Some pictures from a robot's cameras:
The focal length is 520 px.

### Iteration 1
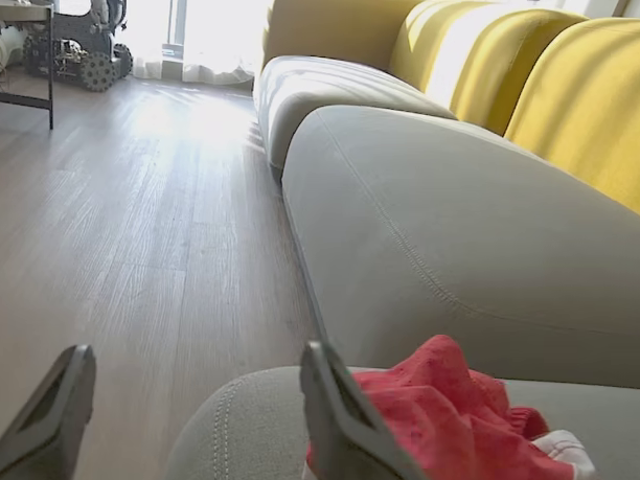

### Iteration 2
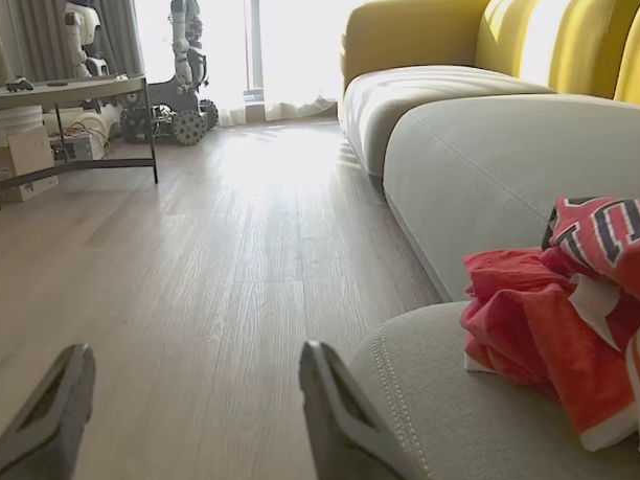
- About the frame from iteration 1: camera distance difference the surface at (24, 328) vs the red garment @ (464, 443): 0.65 m
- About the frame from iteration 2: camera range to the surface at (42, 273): 1.44 m
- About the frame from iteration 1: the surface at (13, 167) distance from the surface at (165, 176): 0.53 m
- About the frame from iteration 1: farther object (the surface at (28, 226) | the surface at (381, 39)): The surface at (381, 39)
